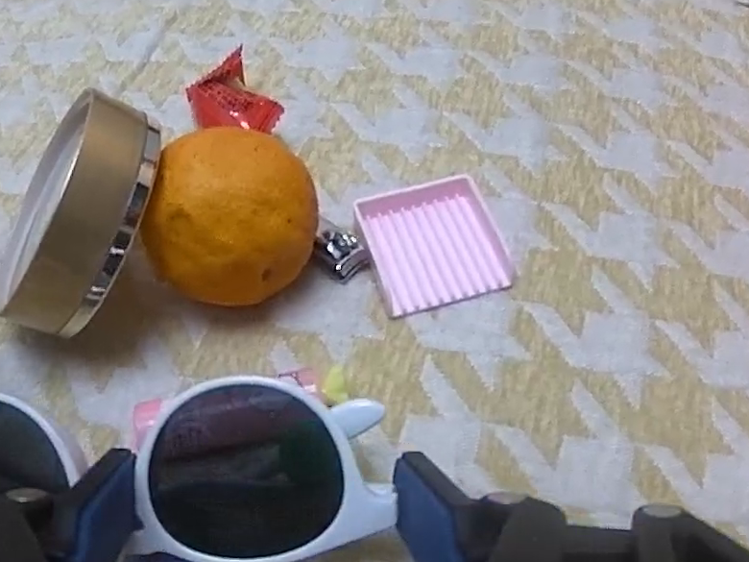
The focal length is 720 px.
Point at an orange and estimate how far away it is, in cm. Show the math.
Pixel: (230, 216)
Opposite edges: (209, 306), (253, 130)
Apparent size = √((253 − 209)² + (306 − 130)²) = 181 px
Actual size ≈ 5.3 cm
Distance = focal length × actual size ÷ apparent size = 720 × 5.3 ÷ 181 = 21.1 cm
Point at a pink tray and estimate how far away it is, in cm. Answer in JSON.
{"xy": [432, 245], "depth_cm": 23.2}
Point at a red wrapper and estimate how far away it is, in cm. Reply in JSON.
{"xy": [233, 106], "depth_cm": 26.1}
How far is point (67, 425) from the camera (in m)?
0.216
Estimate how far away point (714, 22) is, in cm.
28.7
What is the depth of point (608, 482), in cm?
17.8
